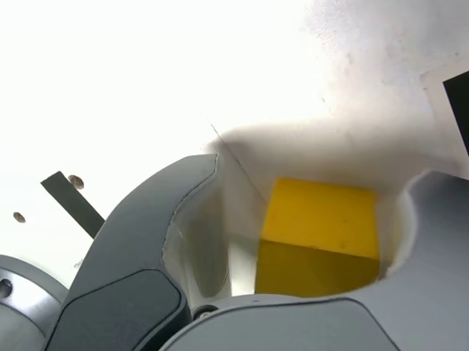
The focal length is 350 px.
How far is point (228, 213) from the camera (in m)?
0.170
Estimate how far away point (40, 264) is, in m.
0.244
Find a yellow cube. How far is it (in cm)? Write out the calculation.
Pixel: (320, 240)
Edges: (262, 234), (377, 246)
Apparent size = √((377 - 262)² + (246 - 234)²) = 116 px
Actual size ≈ 3.8 cm
Distance = focal length · actual size / apparent size = 350 · 3.8 / 116 = 11.5 cm
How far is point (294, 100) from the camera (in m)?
0.130
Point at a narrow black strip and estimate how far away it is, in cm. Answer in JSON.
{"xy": [57, 185], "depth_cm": 19.3}
